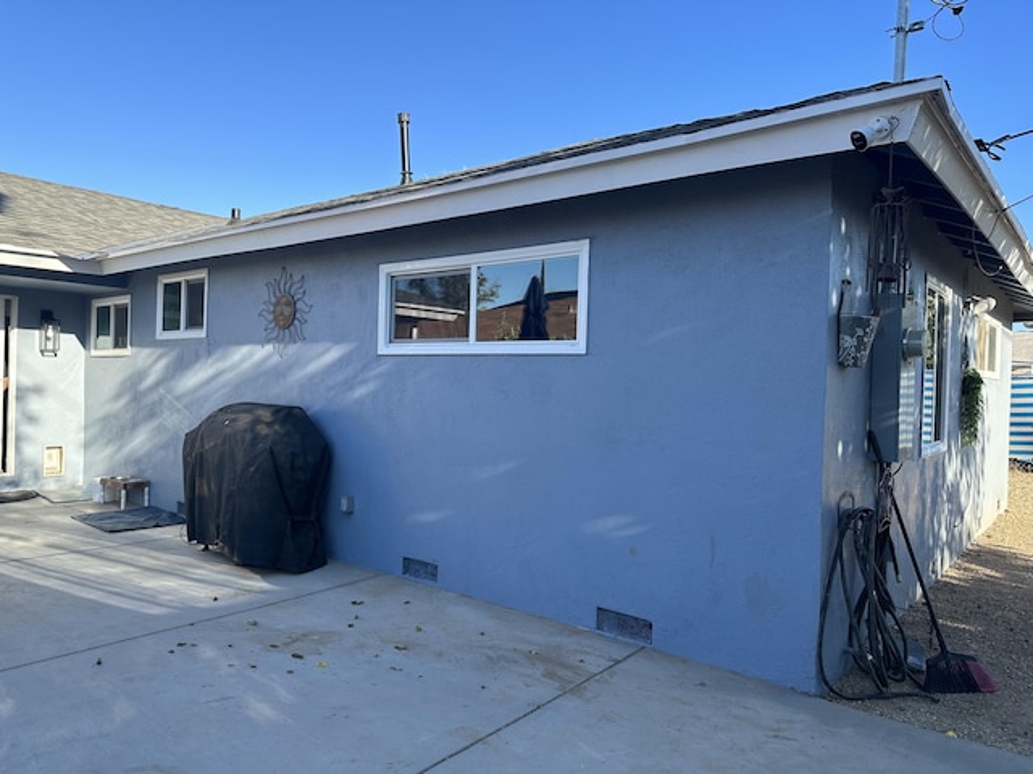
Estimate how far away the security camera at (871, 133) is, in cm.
320.9
